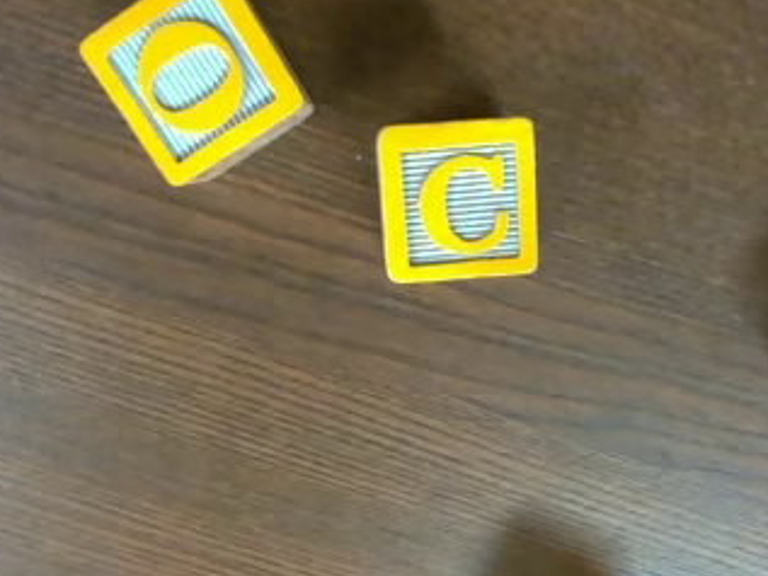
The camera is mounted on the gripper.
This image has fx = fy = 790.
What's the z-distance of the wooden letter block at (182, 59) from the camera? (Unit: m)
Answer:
0.143
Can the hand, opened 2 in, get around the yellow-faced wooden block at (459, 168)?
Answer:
yes
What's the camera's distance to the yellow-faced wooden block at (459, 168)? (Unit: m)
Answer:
0.151
